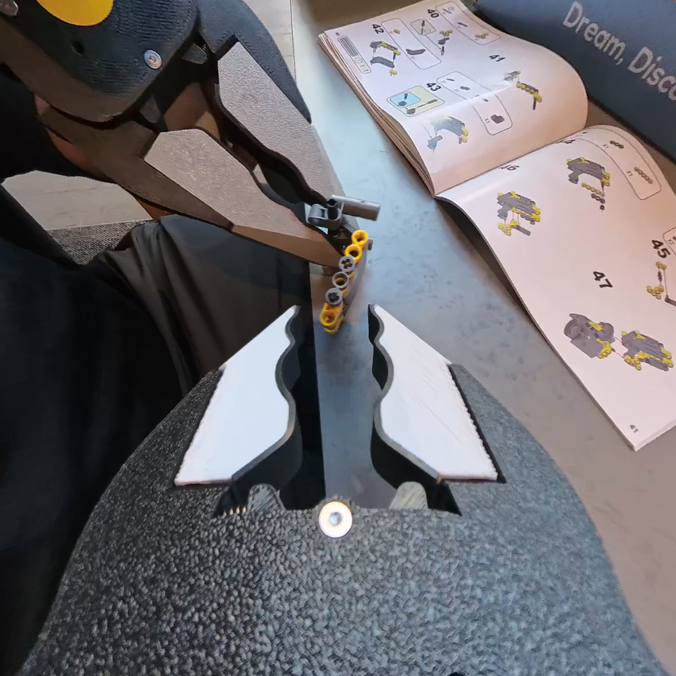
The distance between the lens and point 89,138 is 11.0 centimeters.
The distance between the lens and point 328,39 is 23.4 centimeters.
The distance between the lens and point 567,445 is 14.6 centimeters.
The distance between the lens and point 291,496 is 15.9 centimeters.
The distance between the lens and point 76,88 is 10.3 centimeters.
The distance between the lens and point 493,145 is 19.2 centimeters.
